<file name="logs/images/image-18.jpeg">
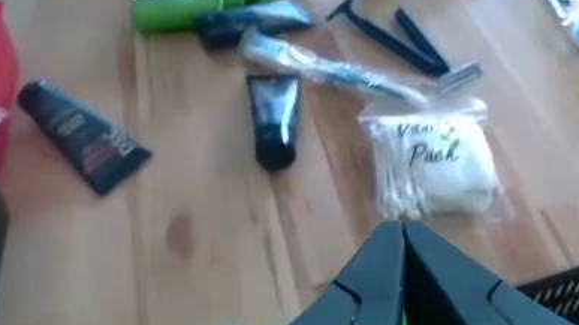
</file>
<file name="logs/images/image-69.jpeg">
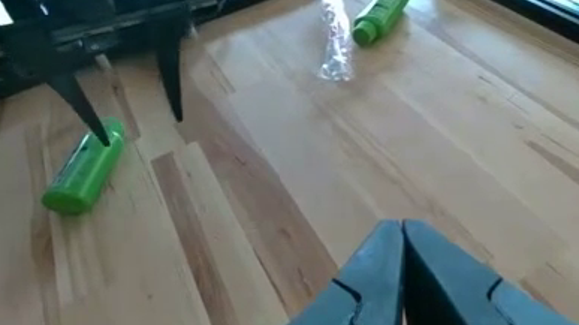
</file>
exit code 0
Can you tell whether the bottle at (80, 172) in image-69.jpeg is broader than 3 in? no
